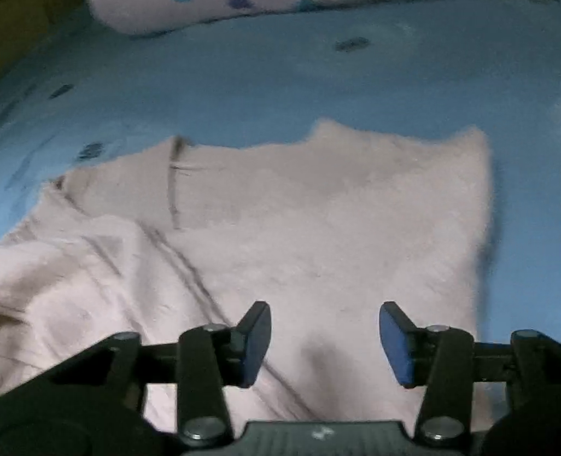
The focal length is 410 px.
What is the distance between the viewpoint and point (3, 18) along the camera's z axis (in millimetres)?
936

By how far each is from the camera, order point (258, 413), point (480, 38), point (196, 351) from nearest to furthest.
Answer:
1. point (196, 351)
2. point (258, 413)
3. point (480, 38)

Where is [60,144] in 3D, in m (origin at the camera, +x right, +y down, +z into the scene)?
(-0.323, -0.118, 0.523)

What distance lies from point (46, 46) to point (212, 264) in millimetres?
1275

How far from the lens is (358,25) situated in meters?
0.548

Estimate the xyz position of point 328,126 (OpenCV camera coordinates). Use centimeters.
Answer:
(3.9, -8.4, 32.6)

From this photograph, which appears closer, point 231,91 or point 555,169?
point 555,169

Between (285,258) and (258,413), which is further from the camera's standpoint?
(285,258)

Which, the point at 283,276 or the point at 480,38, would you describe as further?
the point at 480,38

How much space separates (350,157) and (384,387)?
17.9 cm

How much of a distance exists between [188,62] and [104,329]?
490 millimetres

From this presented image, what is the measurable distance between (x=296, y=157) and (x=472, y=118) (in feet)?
0.508

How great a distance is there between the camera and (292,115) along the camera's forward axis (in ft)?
1.273

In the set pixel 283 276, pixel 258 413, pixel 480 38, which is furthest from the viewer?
pixel 480 38

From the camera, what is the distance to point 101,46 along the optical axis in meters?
0.897

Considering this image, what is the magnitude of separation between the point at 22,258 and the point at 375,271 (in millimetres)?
280

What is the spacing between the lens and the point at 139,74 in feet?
2.090

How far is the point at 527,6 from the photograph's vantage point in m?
0.478

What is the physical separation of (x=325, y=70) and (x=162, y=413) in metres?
0.407

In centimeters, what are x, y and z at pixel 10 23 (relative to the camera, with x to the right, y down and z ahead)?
(-89.2, -63.3, 97.0)

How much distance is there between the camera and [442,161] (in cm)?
25.0

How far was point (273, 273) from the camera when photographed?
0.795 ft

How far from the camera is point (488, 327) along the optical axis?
0.187 meters
